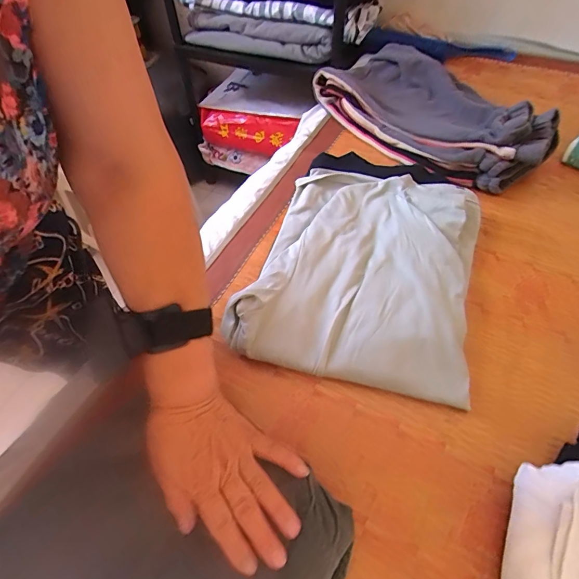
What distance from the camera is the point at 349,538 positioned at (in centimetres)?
31.1

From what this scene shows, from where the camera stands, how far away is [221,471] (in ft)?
1.060

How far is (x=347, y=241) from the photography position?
52.6 centimetres

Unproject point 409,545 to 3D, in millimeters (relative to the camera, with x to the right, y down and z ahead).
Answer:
(109, 231, 349)

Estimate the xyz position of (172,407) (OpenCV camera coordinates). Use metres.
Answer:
(-0.101, 0.102, 0.335)

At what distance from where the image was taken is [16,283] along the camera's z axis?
0.403 metres

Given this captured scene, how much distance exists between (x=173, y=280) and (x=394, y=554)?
0.308 meters

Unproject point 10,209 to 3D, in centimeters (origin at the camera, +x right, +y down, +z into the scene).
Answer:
(-17.0, -4.9, 23.5)

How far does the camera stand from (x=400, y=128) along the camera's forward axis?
2.298 feet

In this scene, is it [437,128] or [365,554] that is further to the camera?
[437,128]

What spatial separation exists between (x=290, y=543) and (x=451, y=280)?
0.336 m

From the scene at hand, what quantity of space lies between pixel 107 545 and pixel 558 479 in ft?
1.266

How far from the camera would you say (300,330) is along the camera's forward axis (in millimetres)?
444

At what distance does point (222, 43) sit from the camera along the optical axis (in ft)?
3.435

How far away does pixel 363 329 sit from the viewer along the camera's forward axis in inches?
17.87

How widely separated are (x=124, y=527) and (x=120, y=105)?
33.1cm

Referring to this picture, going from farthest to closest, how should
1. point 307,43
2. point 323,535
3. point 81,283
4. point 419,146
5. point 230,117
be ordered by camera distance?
point 230,117 → point 307,43 → point 419,146 → point 81,283 → point 323,535

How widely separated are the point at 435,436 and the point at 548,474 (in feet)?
0.327

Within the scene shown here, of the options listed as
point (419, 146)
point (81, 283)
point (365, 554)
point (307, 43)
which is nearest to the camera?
point (365, 554)

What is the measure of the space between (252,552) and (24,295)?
13.73 inches

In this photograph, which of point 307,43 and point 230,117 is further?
point 230,117

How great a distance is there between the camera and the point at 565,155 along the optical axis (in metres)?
0.650
